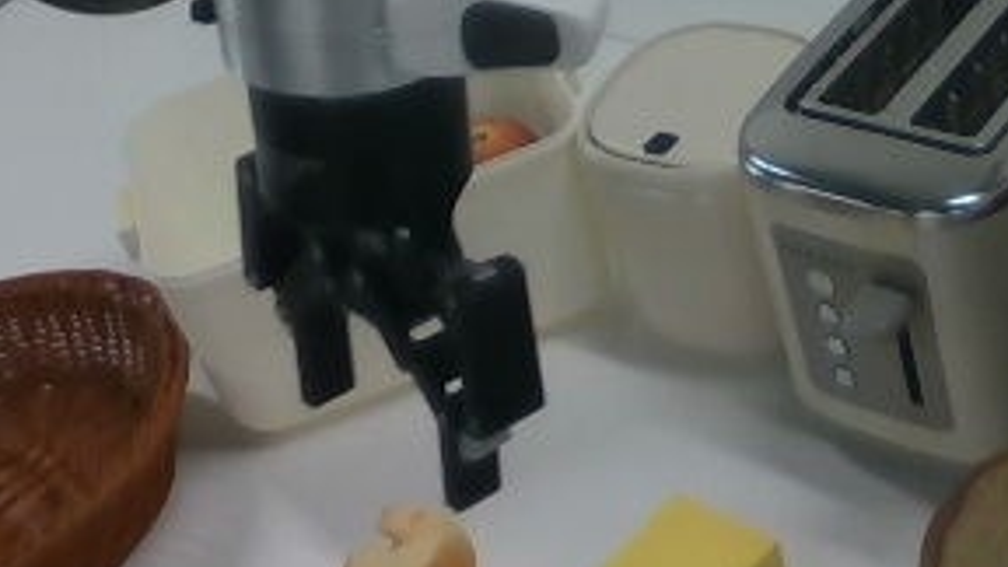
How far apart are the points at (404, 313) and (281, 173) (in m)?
0.068
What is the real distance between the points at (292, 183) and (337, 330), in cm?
12.4
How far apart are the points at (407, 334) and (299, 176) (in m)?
0.071
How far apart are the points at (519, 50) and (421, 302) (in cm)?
10.4
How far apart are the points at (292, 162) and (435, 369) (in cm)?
9.0
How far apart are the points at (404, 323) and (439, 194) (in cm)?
5.0
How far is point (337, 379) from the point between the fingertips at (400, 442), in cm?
4.3
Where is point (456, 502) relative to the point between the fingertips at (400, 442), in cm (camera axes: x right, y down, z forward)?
2.5, 1.3, -4.2
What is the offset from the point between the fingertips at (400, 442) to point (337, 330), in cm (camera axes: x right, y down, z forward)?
-2.7, -3.9, 2.0
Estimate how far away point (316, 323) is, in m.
0.806
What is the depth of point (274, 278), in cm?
81.0
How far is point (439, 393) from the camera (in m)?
0.732
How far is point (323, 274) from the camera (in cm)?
76.5
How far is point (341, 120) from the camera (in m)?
0.691
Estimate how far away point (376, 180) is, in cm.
70.2
